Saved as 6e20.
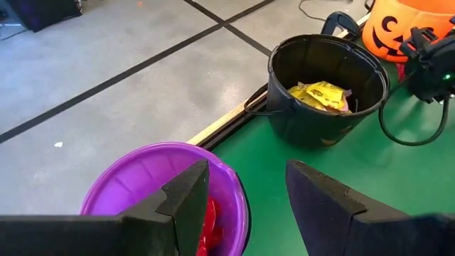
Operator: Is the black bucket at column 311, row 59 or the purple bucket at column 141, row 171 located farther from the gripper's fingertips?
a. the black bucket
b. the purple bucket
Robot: a
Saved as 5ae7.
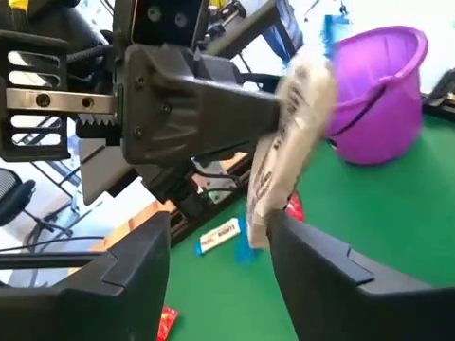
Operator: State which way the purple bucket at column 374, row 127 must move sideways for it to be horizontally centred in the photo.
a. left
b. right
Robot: a
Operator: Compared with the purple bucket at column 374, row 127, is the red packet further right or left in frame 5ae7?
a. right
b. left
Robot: b
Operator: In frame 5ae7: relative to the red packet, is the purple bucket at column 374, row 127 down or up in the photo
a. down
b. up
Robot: b
